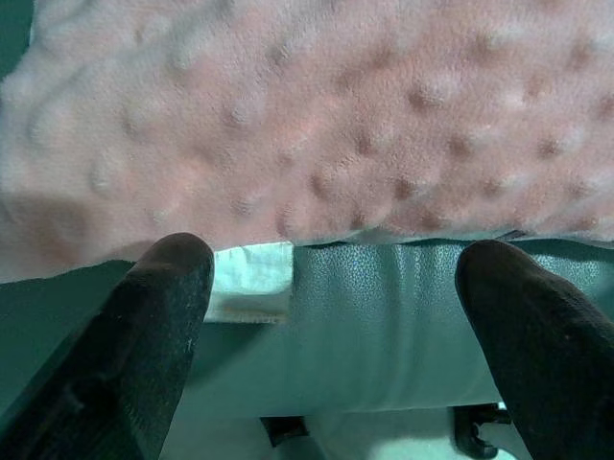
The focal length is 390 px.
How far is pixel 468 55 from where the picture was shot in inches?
3.82

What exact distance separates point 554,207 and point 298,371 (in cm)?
12.9

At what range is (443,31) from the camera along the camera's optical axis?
0.095 m

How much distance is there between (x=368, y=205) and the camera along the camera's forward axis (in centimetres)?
12.1

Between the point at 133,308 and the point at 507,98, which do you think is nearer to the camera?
the point at 133,308

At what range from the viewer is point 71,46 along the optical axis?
106mm

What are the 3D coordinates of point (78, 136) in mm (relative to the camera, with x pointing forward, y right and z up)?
(104, -63, 25)

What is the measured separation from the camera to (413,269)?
0.186 metres

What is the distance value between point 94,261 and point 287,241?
6.0 centimetres

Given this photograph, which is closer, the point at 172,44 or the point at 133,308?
the point at 133,308

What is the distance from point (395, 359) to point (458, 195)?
10.4 centimetres

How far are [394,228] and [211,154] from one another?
62 mm

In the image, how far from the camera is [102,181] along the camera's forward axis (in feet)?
0.356

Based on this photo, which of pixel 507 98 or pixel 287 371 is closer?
pixel 507 98

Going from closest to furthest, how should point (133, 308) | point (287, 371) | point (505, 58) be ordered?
point (133, 308) < point (505, 58) < point (287, 371)

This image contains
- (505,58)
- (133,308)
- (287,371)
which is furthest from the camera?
(287,371)

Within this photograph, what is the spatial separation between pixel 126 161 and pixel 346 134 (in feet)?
0.202

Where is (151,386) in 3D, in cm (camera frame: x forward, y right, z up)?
(6.7, -2.8, -2.7)

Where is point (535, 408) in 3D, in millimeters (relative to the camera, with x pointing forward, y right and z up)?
(73, 42, -34)

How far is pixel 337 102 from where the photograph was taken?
104mm

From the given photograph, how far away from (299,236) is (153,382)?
71mm

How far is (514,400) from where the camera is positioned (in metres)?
0.080

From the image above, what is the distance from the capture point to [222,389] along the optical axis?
0.186m
